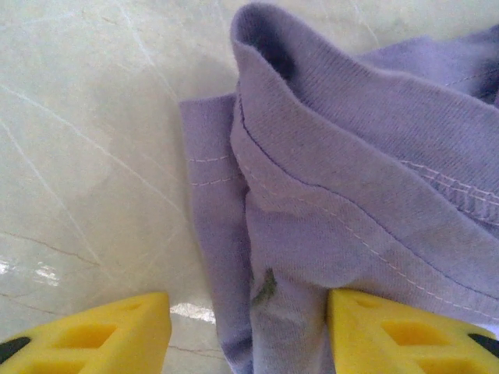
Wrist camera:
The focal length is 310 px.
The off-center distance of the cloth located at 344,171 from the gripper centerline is 2.3 cm to the right.
